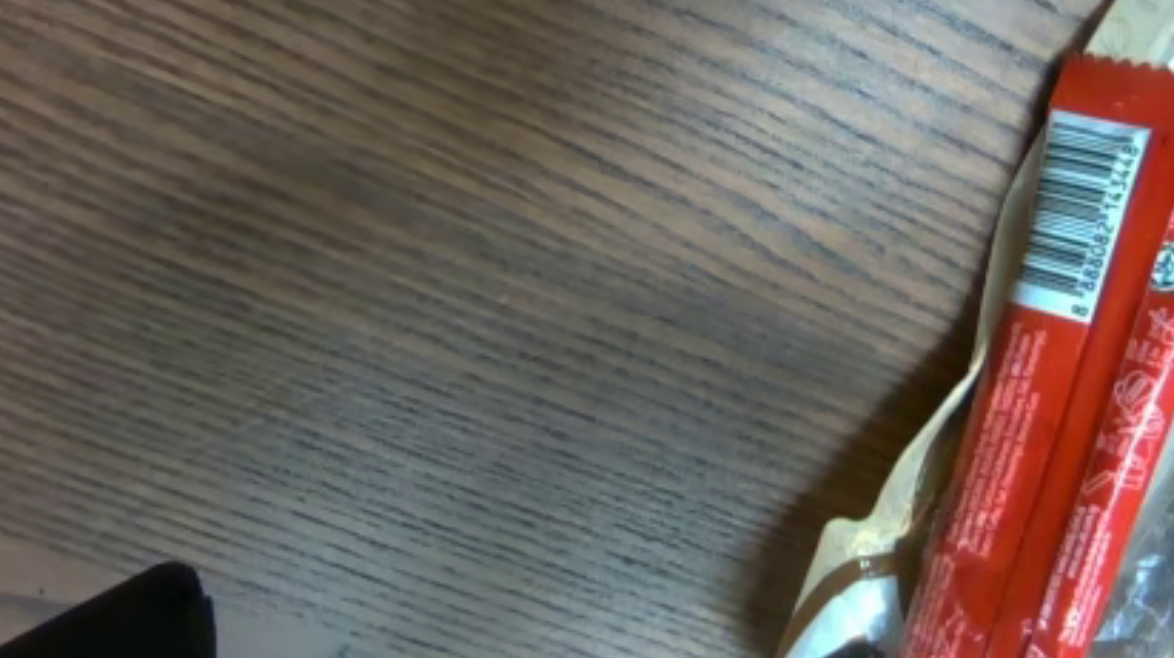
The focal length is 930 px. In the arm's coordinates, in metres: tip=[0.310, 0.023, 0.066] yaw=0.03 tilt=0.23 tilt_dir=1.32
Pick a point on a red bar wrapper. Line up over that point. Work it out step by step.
Red bar wrapper: at (1158, 146)
Spot straight below the gripper: (658, 379)
Error right in the picture: about 0.077 m
Error up in the picture: about 0.045 m
Picture right, in the arm's axes = (cos(yaw), sin(yaw)) = (cos(0.03), sin(0.03)) = (1.000, 0.030)
Picture up, in the arm's axes = (-sin(yaw), cos(yaw)) = (-0.030, 1.000)
Move = error right * picture right + error up * picture up = 0.077 * (1.000, 0.030) + 0.045 * (-0.030, 1.000) = (0.076, 0.047) m
Goal = tip + move = (0.310, 0.023) + (0.076, 0.047) = (0.386, 0.070) m
Distance to move = sqrt(0.076^2 + 0.047^2) = 0.089 m
Already lined up (within 0.02 m)? 0.089 >= 0.02, so no
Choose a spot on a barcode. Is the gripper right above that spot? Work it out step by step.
Barcode: at (1095, 146)
Spot straight below the gripper: (658, 379)
Error right in the picture: about 0.069 m
Error up in the picture: about 0.044 m
Picture right, in the arm's axes = (cos(yaw), sin(yaw)) = (cos(0.03), sin(0.03)) = (1.000, 0.030)
Picture up, in the arm's axes = (-sin(yaw), cos(yaw)) = (-0.030, 1.000)
Move = error right * picture right + error up * picture up = 0.069 * (1.000, 0.030) + 0.044 * (-0.030, 1.000) = (0.068, 0.046) m
Goal = tip + move = (0.310, 0.023) + (0.068, 0.046) = (0.378, 0.069) m
Distance to move = sqrt(0.068^2 + 0.046^2) = 0.082 m
Lined up (within 0.02 m)? 0.082 >= 0.02, so no
